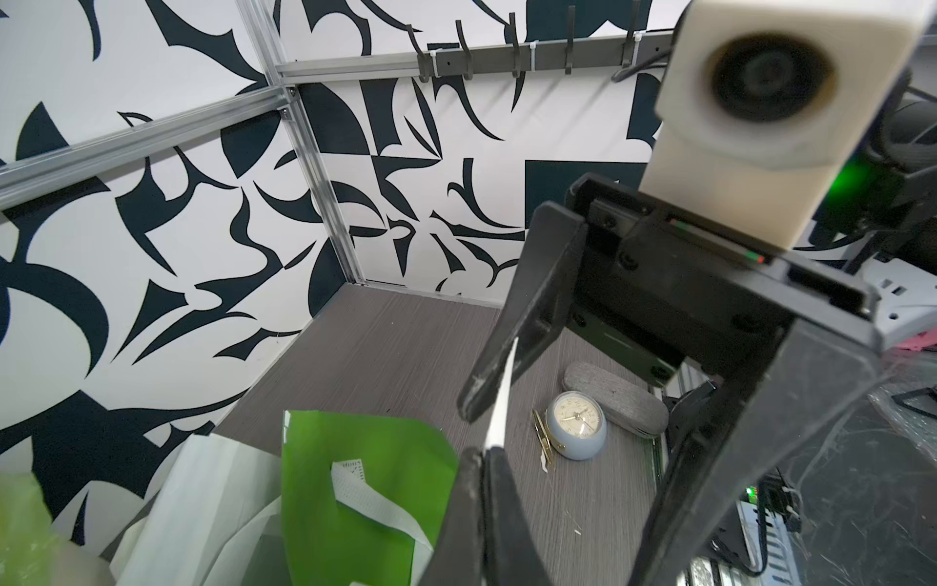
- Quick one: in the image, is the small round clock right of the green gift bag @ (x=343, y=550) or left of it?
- Right.
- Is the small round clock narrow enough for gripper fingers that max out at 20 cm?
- Yes.
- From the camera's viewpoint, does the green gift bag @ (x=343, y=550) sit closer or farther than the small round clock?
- Closer.
